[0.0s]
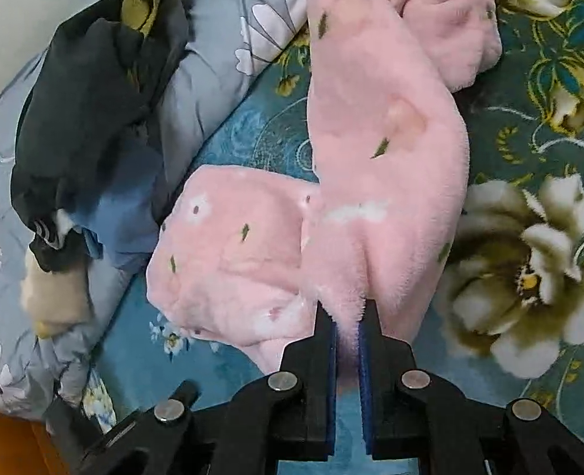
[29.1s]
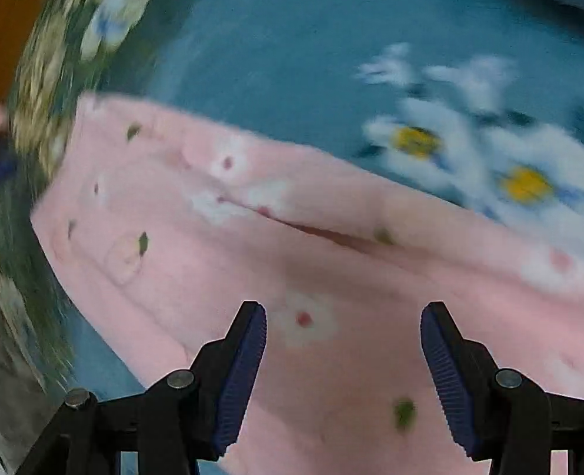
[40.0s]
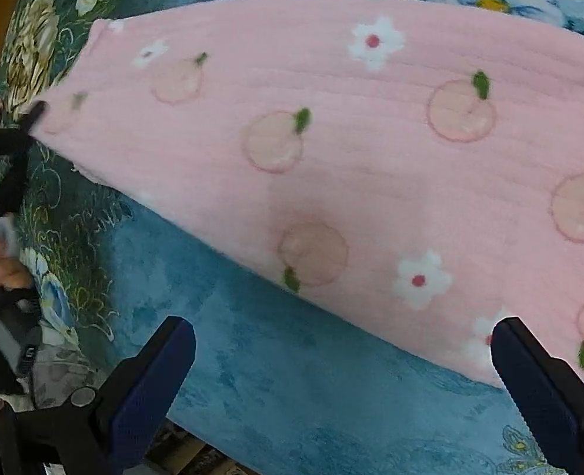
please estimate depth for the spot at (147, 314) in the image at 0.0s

approx. 507 millimetres

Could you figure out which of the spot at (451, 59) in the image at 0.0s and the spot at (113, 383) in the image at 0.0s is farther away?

the spot at (113, 383) in the image at 0.0s

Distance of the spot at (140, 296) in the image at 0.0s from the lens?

approx. 518 millimetres

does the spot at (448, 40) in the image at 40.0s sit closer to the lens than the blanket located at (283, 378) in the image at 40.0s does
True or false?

true

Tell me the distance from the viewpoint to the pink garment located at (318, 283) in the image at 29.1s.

approx. 193 millimetres

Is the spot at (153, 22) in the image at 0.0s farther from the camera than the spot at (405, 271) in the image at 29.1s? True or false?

true

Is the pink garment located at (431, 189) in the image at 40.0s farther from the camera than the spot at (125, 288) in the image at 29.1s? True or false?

false

